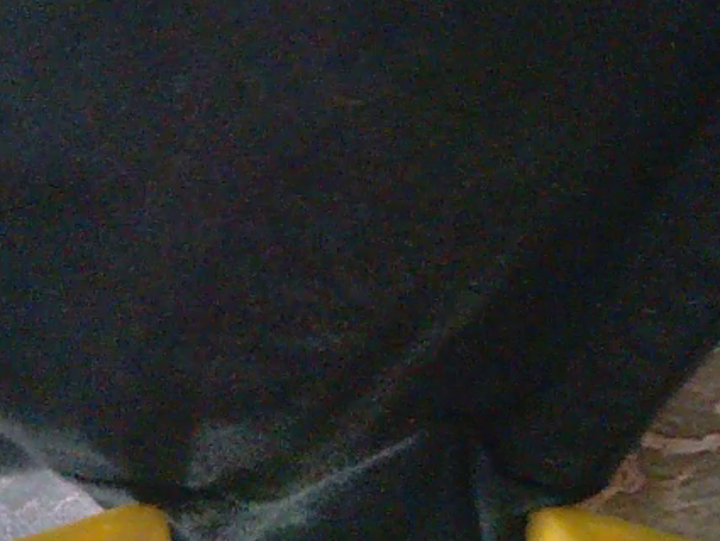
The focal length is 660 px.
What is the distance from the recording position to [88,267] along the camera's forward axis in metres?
0.089

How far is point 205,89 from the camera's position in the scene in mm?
76

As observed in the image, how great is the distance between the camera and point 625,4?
60 millimetres

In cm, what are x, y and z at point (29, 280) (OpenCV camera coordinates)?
(-4.7, 0.1, 9.3)

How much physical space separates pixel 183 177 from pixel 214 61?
15mm

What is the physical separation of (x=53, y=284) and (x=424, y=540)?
6.3cm

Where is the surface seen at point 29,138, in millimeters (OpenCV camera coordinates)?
(-44, -17, 86)

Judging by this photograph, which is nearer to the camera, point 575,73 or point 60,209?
point 575,73

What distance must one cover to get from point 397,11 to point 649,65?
0.024 meters

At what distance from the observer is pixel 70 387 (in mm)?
91

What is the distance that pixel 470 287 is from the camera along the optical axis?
0.250ft

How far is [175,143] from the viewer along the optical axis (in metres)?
0.079

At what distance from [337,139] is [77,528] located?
0.187ft

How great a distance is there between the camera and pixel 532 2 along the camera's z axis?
0.203ft

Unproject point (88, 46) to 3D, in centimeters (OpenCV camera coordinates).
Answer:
(-3.2, -2.7, 7.8)

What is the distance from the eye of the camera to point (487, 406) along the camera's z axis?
0.280 feet

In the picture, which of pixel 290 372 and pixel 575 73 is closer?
pixel 575 73

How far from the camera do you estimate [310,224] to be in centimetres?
7.8
